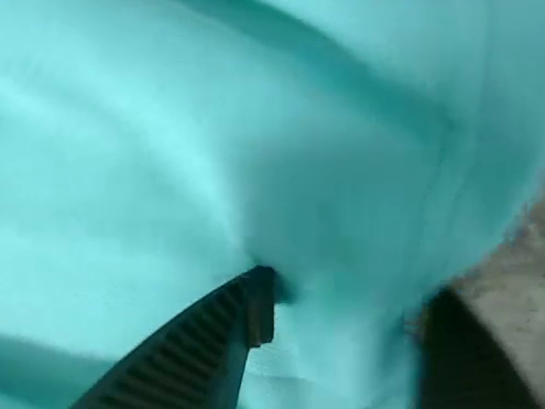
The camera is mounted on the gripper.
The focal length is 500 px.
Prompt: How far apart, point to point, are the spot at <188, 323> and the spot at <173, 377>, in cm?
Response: About 1.6 centimetres.

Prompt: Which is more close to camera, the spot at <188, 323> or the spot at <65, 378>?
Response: The spot at <188, 323>.

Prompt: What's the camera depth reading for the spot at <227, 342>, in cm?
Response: About 10.3 centimetres.

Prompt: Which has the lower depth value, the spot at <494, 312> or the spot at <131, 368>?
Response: The spot at <131, 368>.

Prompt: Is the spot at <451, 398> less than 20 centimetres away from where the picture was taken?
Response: Yes.

